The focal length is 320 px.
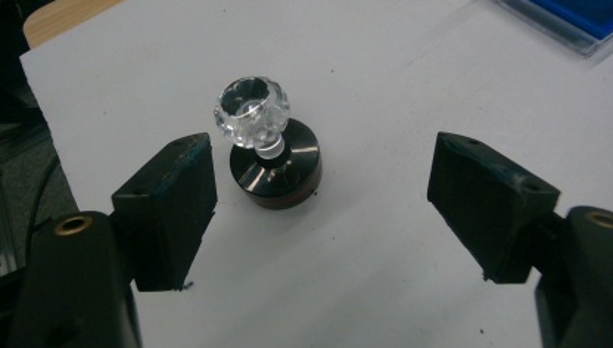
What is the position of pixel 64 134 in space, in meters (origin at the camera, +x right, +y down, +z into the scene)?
(-0.185, -0.030, 0.243)

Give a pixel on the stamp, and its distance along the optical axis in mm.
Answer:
(267,148), 164 mm

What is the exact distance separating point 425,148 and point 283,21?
0.159 m

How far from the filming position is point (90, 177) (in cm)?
22.2

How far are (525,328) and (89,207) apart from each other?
263 millimetres

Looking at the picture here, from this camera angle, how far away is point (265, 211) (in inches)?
7.63

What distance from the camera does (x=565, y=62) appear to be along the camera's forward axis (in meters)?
0.214

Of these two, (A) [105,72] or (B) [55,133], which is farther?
(A) [105,72]

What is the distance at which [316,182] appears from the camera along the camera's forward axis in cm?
19.1

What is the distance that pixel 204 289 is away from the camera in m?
0.178

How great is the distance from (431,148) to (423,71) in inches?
2.46

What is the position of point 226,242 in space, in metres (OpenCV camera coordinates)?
(-0.047, 0.040, 0.188)

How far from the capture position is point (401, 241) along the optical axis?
0.177 m

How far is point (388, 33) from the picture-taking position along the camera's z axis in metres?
0.246

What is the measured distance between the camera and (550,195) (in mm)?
72

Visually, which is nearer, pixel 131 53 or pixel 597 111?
pixel 597 111

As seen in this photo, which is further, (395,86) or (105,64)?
(105,64)

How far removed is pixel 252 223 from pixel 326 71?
124 mm
